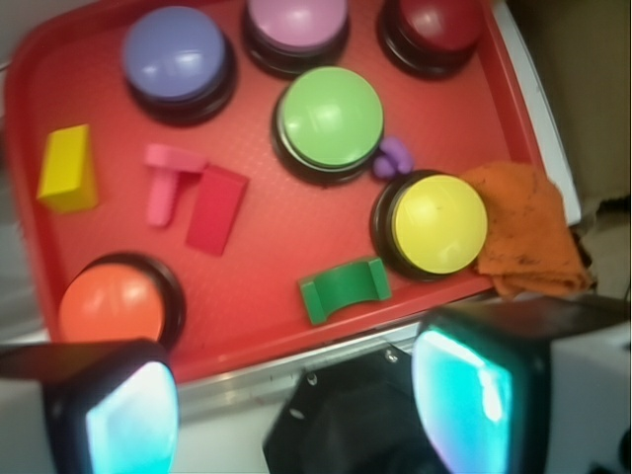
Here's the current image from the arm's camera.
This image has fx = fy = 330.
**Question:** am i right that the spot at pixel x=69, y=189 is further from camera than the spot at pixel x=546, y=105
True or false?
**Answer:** false

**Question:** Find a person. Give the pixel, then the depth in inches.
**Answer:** not in view

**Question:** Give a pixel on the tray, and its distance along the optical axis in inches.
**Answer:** x=262, y=296, 9.7 inches

